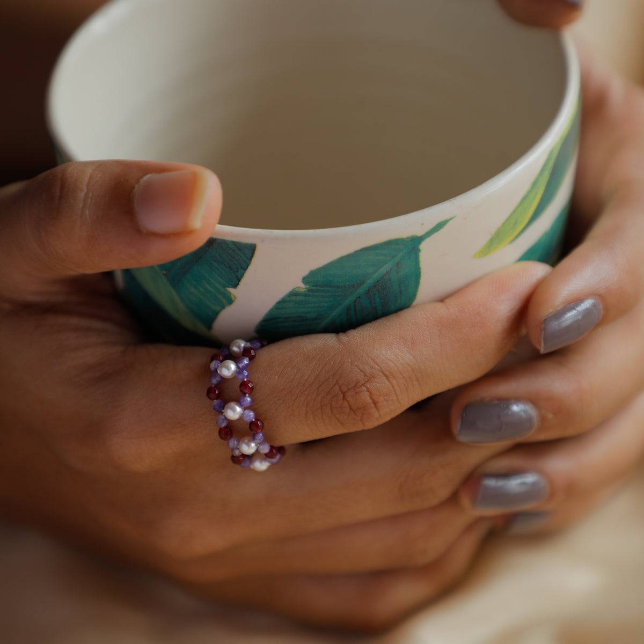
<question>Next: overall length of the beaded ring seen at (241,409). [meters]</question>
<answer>0.020</answer>
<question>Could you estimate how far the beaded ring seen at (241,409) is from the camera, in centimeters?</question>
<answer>18.1</answer>
